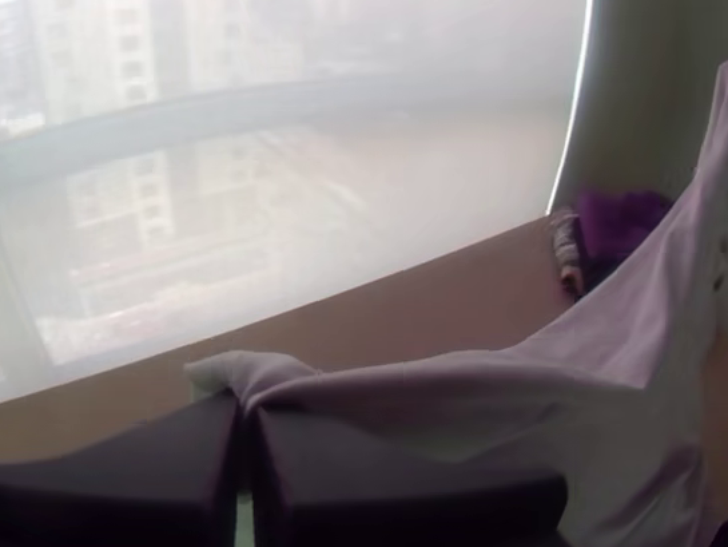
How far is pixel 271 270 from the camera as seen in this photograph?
2.537 feet

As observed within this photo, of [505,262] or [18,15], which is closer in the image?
[18,15]

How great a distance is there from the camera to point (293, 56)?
594mm

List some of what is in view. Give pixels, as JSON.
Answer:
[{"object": "shirt", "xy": [488, 404]}]

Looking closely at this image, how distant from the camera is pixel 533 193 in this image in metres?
1.165

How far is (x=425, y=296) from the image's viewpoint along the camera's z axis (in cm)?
61.1

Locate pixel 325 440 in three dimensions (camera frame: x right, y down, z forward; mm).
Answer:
(-5, 26, 68)

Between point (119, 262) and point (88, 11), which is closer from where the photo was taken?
point (88, 11)

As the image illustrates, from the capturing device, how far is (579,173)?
1181 millimetres

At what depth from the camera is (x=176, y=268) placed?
2.159 ft

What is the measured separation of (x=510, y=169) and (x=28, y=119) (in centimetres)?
97.4

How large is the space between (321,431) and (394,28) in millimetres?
726

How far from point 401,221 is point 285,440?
85.1 centimetres

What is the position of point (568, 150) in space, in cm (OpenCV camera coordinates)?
(58.4, -32.9, 116.3)

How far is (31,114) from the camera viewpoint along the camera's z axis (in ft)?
1.361

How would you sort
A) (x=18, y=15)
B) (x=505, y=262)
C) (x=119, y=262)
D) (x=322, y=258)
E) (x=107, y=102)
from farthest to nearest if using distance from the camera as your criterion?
(x=322, y=258) > (x=505, y=262) > (x=119, y=262) > (x=107, y=102) > (x=18, y=15)

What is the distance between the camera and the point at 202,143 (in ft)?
1.908

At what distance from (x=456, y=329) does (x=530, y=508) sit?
531 mm
